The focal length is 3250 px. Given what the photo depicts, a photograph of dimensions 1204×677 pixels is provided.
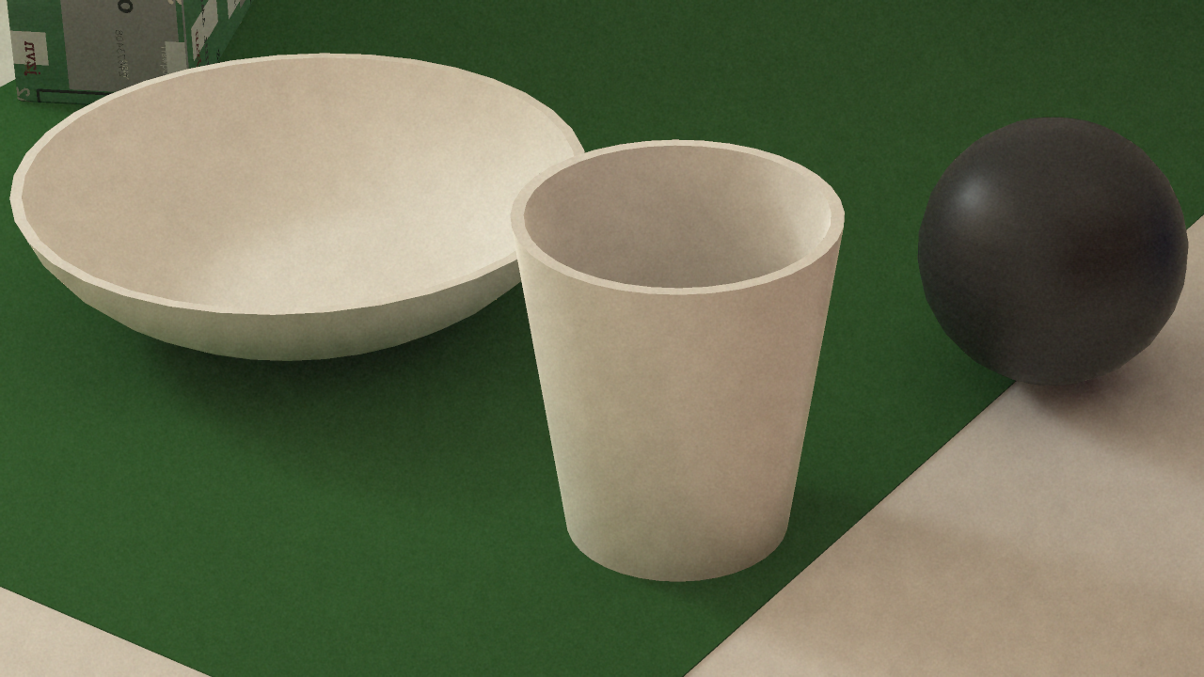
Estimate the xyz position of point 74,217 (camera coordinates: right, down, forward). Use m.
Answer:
(-0.140, -0.032, 0.863)

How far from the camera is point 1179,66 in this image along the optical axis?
38.61 inches

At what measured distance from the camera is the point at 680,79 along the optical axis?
38.44 inches

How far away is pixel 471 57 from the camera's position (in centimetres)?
99.1

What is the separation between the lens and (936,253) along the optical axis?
795 mm

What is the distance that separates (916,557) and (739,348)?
80 mm

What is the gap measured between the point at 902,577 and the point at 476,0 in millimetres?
345

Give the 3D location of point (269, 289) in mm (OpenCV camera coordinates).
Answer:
(-88, -13, 857)

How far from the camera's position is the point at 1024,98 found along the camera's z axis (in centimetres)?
96.2

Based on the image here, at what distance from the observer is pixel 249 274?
0.86 meters

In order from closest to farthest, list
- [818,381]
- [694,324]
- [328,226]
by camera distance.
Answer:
[694,324]
[818,381]
[328,226]

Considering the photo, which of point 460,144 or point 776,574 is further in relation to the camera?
point 460,144

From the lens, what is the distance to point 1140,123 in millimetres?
947

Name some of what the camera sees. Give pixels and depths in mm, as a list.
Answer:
- ball (1053,251): 776 mm

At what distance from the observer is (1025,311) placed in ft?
2.56

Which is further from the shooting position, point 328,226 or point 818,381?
point 328,226

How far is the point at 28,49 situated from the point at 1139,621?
0.40m
